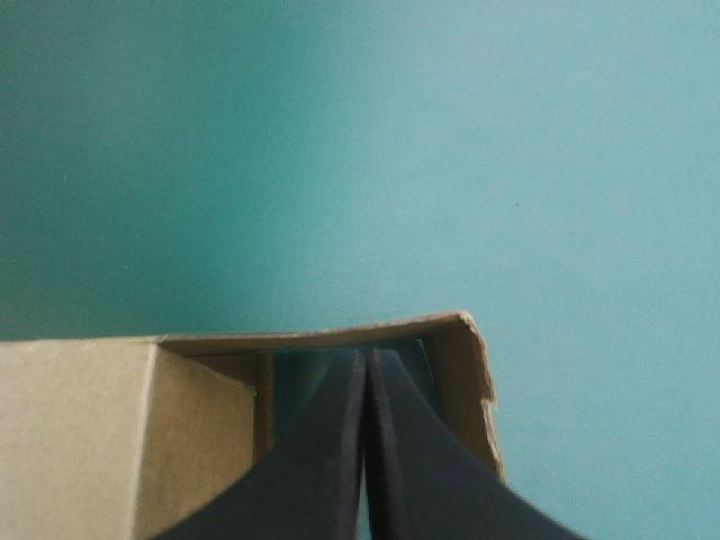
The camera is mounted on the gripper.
Give me the range from the camera to the point at x=605, y=204. Answer in cm. Use a full sentence. Answer: Along the camera's viewing axis, the point at x=605, y=204 is 37.4 cm out.
I'd like the distance from the camera to the point at x=522, y=380. Answer in cm. Use a full sentence. Answer: In camera coordinates, the point at x=522, y=380 has a depth of 35.3 cm.
Distance from camera to the point at x=146, y=234: does it exceed 70 cm? Answer: No
Is the point at x=63, y=68 at less than 30 cm from the camera? Answer: No
Next, the distance between the point at x=146, y=234 and the point at x=605, y=204. Answer in cm. Use a full sentence. Answer: Going straight from the point at x=146, y=234 to the point at x=605, y=204 covers 31.2 cm.
how far is the point at x=487, y=160 from the point at x=280, y=203 in real life
Answer in cm. Use a full sentence. Answer: The straight-line distance between the point at x=280, y=203 and the point at x=487, y=160 is 14.6 cm.
